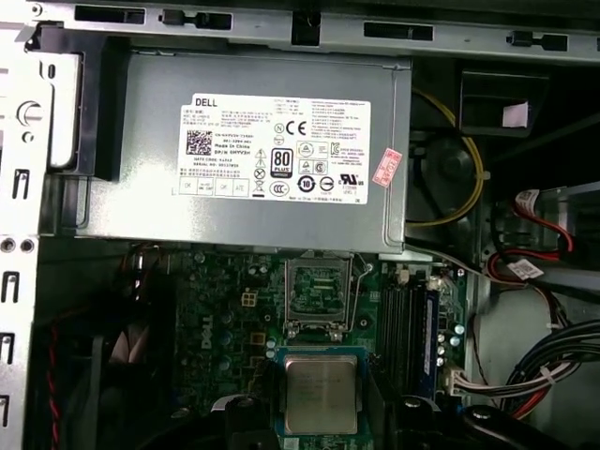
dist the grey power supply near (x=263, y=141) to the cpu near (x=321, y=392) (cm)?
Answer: 10.5 cm
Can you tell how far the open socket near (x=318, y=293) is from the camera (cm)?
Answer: 29.2 cm
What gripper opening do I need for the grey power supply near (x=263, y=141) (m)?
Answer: 0.079 m
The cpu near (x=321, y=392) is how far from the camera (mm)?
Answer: 149 mm
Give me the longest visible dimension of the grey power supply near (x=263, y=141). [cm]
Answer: 11.7 cm
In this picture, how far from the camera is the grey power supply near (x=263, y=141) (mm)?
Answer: 152 mm
